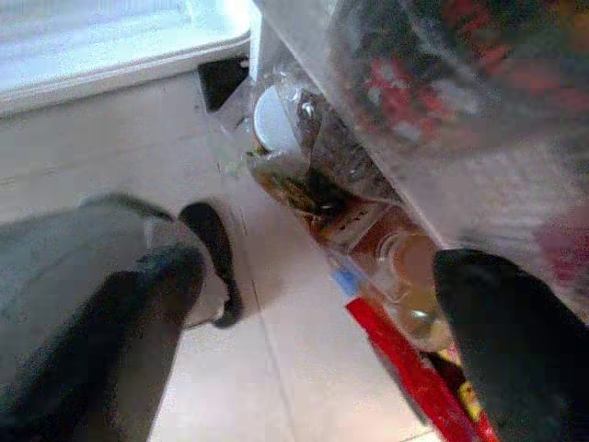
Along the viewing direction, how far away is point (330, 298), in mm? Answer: 627 millimeters.
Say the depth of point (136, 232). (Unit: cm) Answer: 18.8 centimeters.
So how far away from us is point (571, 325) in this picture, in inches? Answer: 2.5 inches.
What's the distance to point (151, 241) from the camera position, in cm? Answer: 18.7 centimeters.
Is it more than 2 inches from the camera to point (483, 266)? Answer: Yes.
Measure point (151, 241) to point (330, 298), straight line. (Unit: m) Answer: 0.477 meters.
